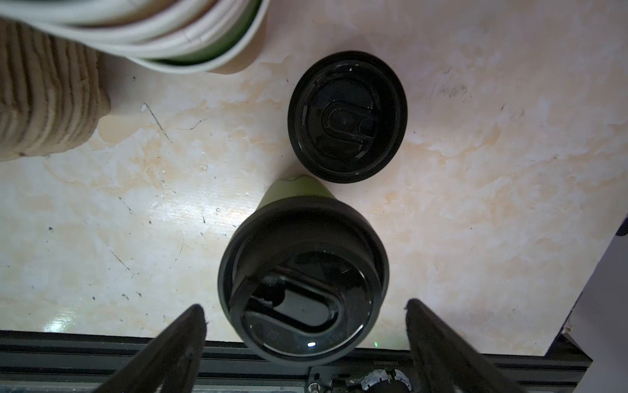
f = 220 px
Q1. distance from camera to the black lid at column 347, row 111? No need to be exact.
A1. 0.18m

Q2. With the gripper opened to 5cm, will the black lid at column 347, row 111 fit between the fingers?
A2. no

